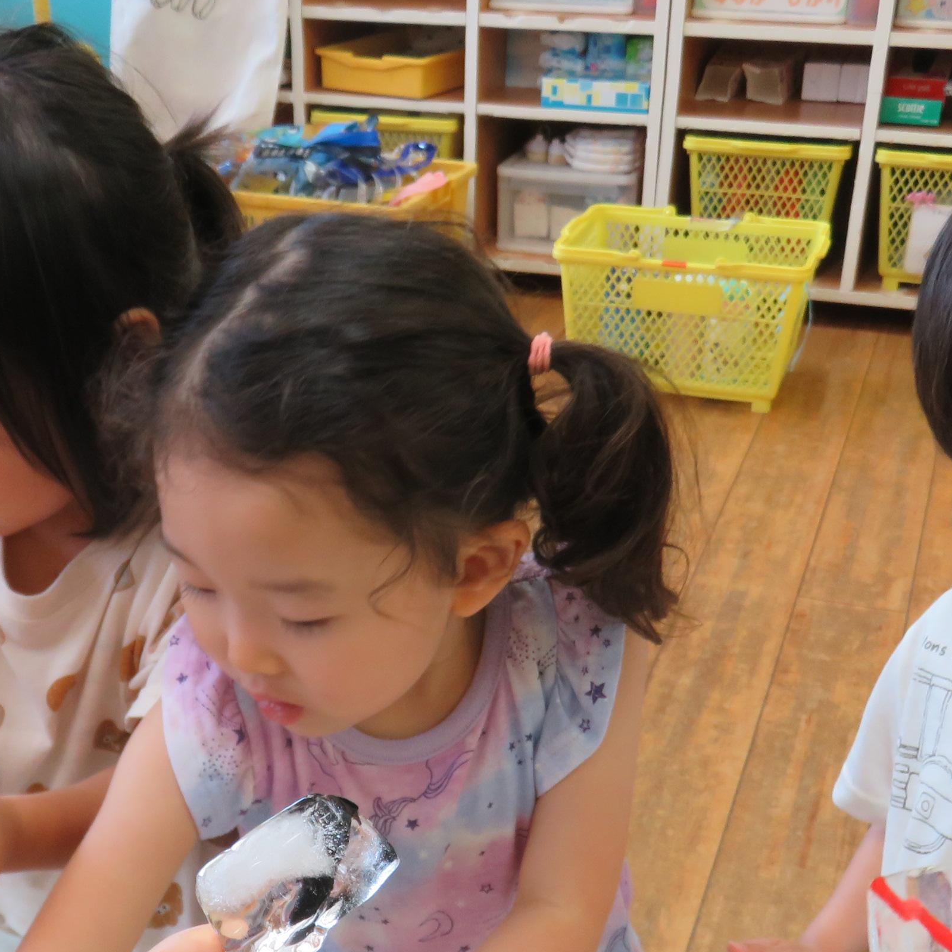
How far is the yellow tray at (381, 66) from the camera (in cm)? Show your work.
Edge pixels: (320, 61), (464, 61)
Actual size: about 31.9 cm
Size in pixels = 464 - 320 = 144 px
Focal length: about 1500 px
Depth = focal length * actual size / size in pixels = 1500 * 31.9 / 144 = 332.3 cm
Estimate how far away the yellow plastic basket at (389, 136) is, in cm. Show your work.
Edge pixels: (309, 125), (463, 134)
Actual size: about 34.1 cm
Size in pixels = sqrt((463 - 309)^2 + (134 - 125)^2) = 154 px
Depth = focal length * actual size / size in pixels = 1500 * 34.1 / 154 = 332.1 cm
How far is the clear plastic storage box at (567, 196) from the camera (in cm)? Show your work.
Edge pixels: (497, 180), (638, 201)
Actual size: about 31.8 cm
Size in pixels = sqrt((638 - 497)^2 + (201 - 180)^2) = 143 px
Depth = focal length * actual size / size in pixels = 1500 * 31.8 / 143 = 333.6 cm
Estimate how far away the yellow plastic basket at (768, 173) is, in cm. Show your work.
Edge pixels: (684, 143), (851, 154)
Actual size: about 35.1 cm
Size in pixels = sqrt((851 - 684)^2 + (154 - 143)^2) = 167 px
Depth = focal length * actual size / size in pixels = 1500 * 35.1 / 167 = 315.3 cm
